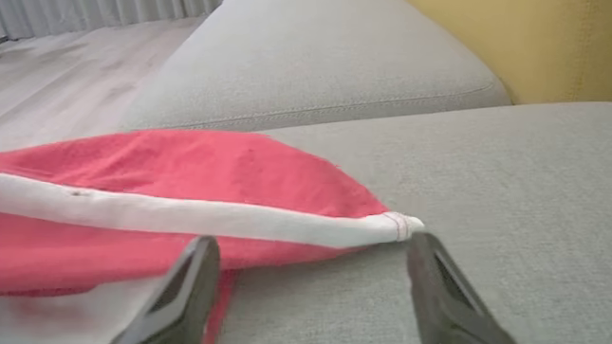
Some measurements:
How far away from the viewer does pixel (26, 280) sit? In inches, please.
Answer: 7.6 in
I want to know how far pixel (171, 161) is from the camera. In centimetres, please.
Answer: 29.6 cm
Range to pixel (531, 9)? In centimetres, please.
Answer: 60.5 cm
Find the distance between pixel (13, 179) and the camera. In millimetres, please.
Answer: 205 mm
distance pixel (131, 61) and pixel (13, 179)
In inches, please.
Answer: 100.5 in
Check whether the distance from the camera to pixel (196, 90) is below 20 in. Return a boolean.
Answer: false
